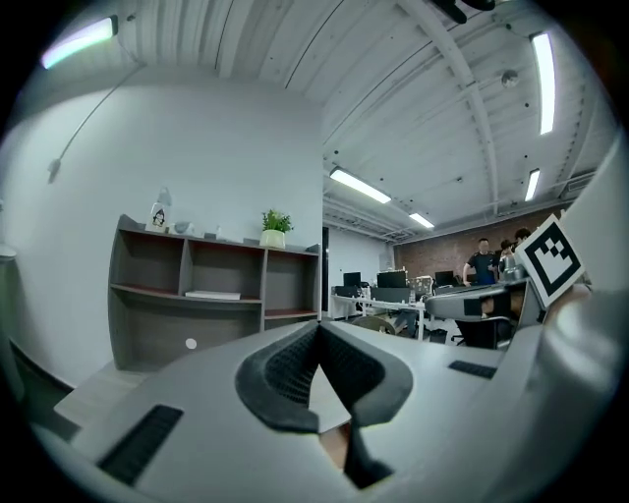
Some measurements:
<question>Depth to point (x=374, y=261), please. Roughly is fine. Write numbers in words.</question>
<answer>fifteen feet</answer>
<question>Point (x=369, y=279) — depth? Roughly is fine. Write numbers in words.</question>
<answer>fourteen feet</answer>
<question>Let me know the depth of point (x=358, y=270). Roughly is fine. Write numbers in words.</question>
<answer>fourteen feet</answer>
<question>Can you tell how far point (x=370, y=194) is from the camera? Roughly is fine. Write numbers in words.</question>
<answer>seven feet</answer>
<question>I'd like to know the distance between point (x=377, y=226) and point (x=369, y=279). Roughly is fine. Write numbers in words.</question>
<answer>five feet</answer>
